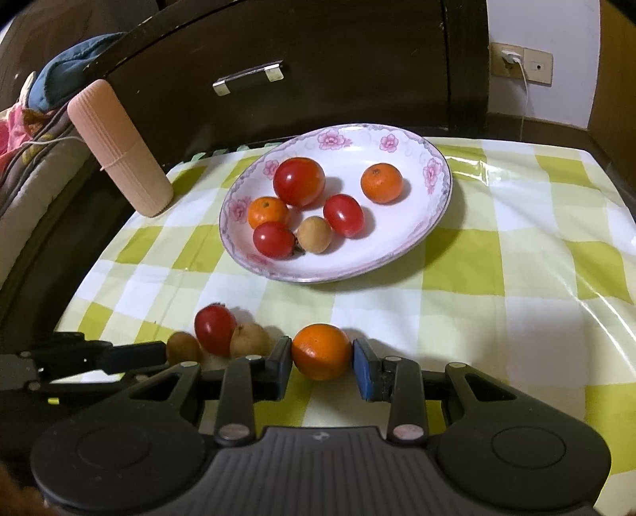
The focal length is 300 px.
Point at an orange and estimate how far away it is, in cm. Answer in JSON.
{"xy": [321, 351], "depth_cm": 13.1}
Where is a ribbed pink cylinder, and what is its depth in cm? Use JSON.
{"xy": [120, 147], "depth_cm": 25.1}
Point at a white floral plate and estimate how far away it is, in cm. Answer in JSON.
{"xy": [437, 166], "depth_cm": 20.2}
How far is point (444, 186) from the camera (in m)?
0.185
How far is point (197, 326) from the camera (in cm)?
18.6
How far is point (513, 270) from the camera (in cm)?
17.0
